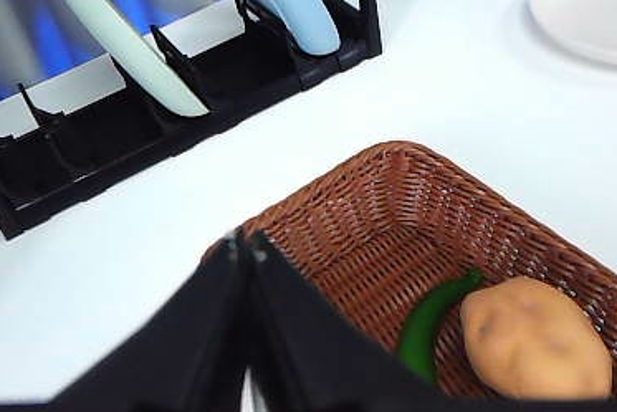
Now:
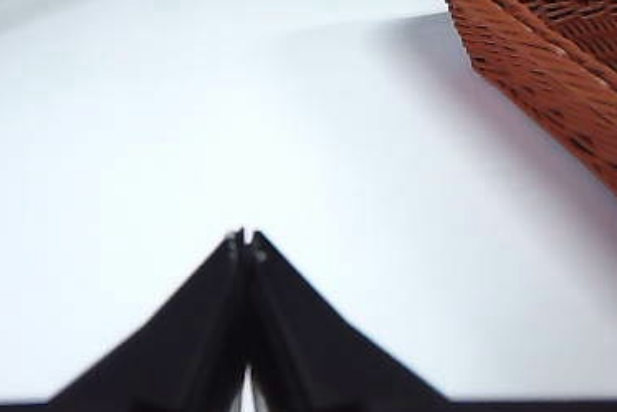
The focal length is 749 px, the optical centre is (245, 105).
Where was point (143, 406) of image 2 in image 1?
on the gripper
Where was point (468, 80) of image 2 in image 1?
hidden
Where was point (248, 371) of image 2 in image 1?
on the gripper
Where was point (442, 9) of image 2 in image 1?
hidden
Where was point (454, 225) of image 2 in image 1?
out of view
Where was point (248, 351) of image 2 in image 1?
on the gripper
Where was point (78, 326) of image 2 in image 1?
out of view
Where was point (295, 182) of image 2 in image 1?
out of view
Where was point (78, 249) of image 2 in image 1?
out of view
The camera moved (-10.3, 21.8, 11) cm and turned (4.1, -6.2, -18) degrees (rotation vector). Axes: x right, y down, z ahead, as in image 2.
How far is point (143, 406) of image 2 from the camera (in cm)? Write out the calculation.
Same point in image 1: it moves with the camera, so can't triangulate
Depth: about 5.8 cm
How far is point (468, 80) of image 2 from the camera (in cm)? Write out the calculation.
Same point in image 1: hidden, so can't triangulate
Depth: about 39.6 cm
